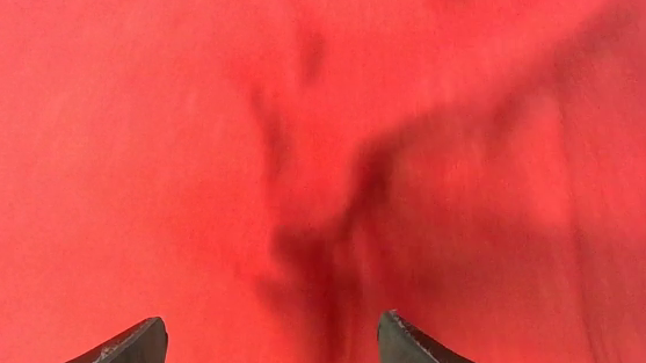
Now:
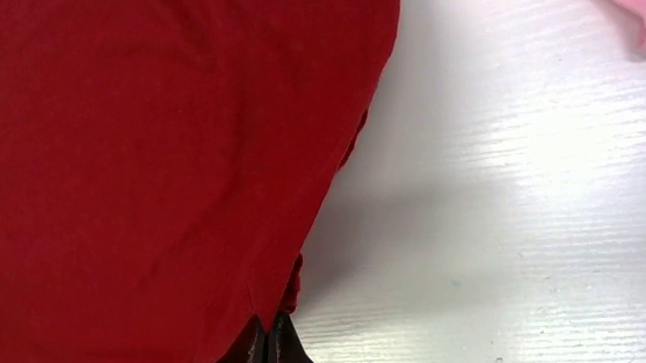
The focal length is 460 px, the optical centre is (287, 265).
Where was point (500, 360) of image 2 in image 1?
out of view
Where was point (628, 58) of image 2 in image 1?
out of view
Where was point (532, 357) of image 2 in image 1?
out of view
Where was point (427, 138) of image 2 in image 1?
out of view
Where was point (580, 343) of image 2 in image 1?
out of view
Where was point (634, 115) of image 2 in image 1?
out of view
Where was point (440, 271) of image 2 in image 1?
out of view
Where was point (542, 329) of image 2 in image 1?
out of view
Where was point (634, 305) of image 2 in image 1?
out of view
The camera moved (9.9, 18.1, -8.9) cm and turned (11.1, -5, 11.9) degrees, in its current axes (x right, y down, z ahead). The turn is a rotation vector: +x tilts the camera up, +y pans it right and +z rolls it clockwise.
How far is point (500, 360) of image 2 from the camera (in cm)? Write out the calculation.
In image 1: out of view, so can't triangulate
Depth by eye ≈ 23.0 cm
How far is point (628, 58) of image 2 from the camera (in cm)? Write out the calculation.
In image 1: out of view, so can't triangulate
Depth by eye ≈ 19.1 cm
